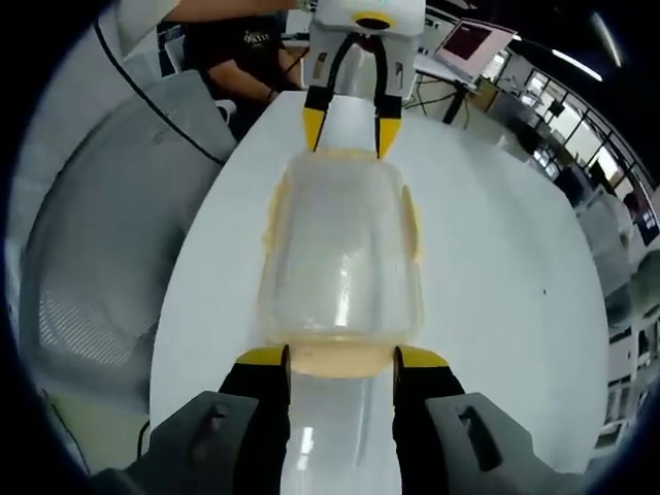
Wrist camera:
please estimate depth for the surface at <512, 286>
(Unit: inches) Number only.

10.4

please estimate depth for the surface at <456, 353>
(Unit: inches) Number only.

8.2

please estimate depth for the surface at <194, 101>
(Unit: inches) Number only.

8.6

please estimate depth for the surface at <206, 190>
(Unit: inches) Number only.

11.5

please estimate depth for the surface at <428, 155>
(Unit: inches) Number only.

15.1

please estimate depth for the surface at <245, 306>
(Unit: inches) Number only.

8.0

